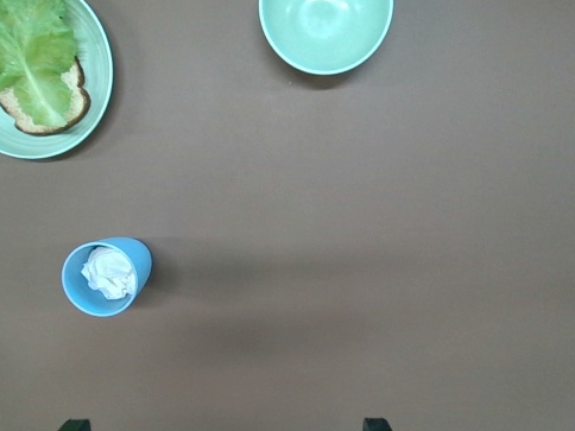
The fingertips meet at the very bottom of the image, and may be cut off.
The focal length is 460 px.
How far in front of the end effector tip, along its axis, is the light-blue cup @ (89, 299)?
0.336 meters along the approach axis.
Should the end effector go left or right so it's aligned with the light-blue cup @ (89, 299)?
Left!
